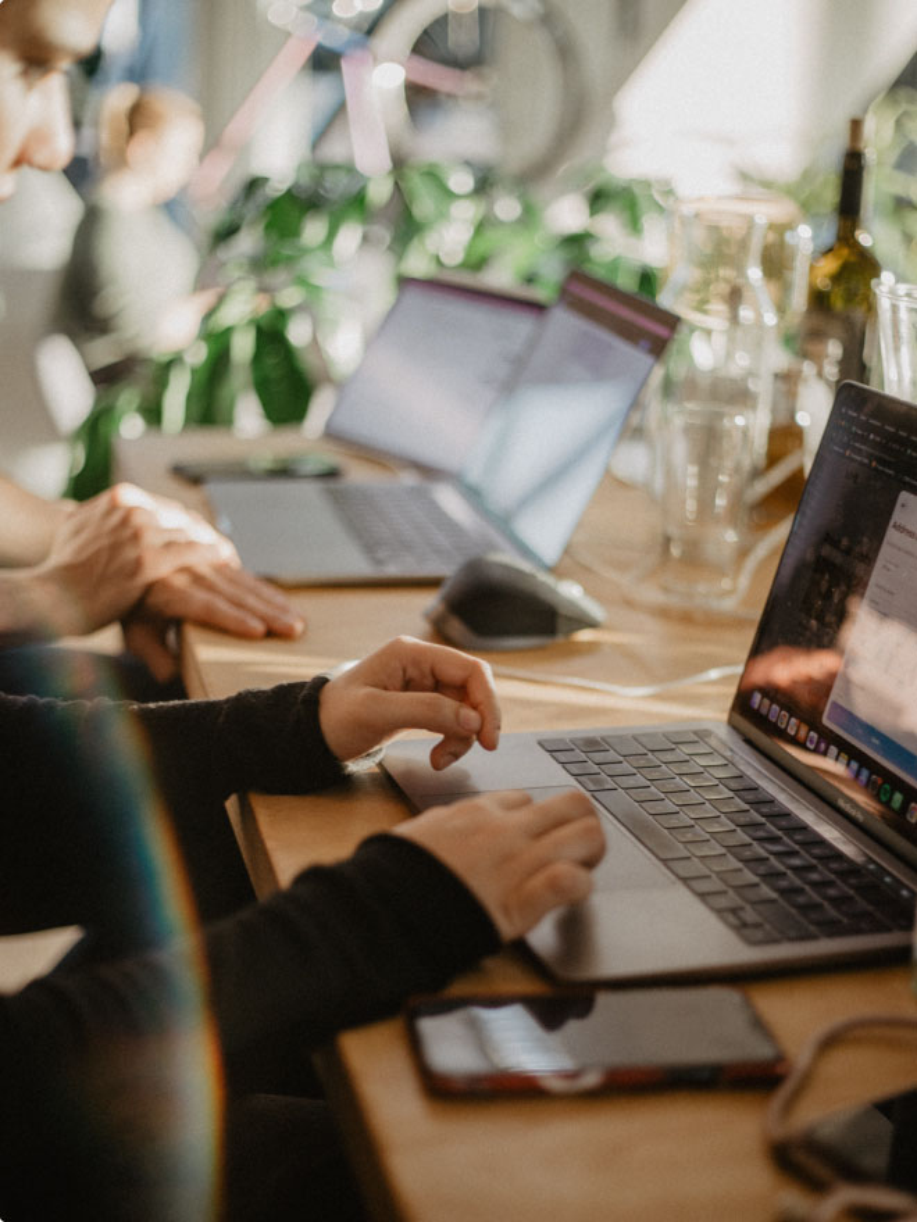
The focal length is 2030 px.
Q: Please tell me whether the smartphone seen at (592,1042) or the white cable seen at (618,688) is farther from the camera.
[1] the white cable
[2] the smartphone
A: [1] the white cable
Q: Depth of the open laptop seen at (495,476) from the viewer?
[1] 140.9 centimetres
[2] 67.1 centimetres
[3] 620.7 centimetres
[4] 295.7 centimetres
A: [1] 140.9 centimetres
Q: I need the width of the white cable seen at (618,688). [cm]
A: 0.5 centimetres.
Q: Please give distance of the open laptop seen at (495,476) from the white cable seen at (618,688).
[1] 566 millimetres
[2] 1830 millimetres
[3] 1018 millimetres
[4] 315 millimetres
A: [4] 315 millimetres
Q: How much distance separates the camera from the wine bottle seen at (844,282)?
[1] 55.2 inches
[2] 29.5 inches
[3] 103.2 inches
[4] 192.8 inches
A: [1] 55.2 inches
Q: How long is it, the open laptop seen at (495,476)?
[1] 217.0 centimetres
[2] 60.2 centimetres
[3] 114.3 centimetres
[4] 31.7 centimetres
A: [4] 31.7 centimetres
